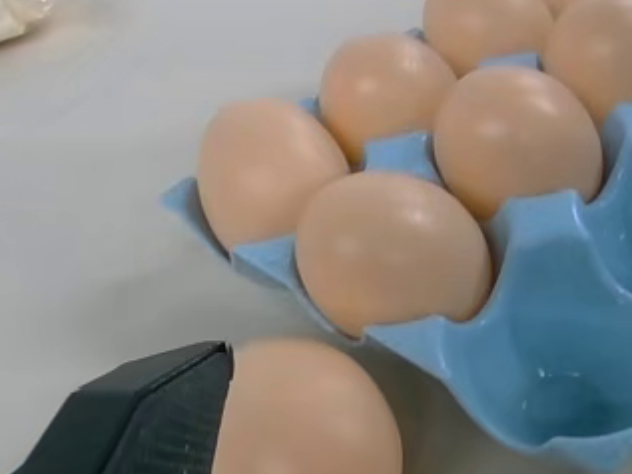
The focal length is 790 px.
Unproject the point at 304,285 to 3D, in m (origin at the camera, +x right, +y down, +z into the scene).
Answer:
(-0.002, 0.011, 0.171)

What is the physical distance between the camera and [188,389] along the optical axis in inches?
3.48

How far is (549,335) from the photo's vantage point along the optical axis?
15.7cm

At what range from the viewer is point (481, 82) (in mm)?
189

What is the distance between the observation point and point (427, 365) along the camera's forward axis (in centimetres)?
15.1

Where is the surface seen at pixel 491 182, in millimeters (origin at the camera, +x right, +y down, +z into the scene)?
(40, -13, 179)

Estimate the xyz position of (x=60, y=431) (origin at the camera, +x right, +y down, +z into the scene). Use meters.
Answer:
(-0.023, 0.018, 0.073)

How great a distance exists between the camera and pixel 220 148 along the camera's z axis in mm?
198

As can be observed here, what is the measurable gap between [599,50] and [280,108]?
0.272 feet

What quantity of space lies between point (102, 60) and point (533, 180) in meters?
0.264

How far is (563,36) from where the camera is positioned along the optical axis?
20.6 cm

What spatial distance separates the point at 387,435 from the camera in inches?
5.66

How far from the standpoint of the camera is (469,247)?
0.540 feet

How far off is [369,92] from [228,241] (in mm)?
52

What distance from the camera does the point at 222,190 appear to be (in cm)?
19.5

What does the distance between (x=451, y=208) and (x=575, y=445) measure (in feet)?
0.196
